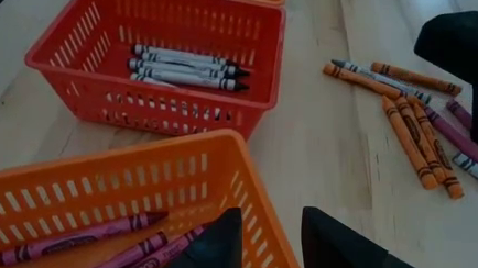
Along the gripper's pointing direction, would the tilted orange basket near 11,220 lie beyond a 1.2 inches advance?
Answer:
Yes
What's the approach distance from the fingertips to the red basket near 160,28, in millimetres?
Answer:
223 millimetres
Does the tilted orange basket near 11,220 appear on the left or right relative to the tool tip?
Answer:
Left
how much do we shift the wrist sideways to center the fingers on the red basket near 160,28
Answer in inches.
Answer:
Left by 2.9 inches
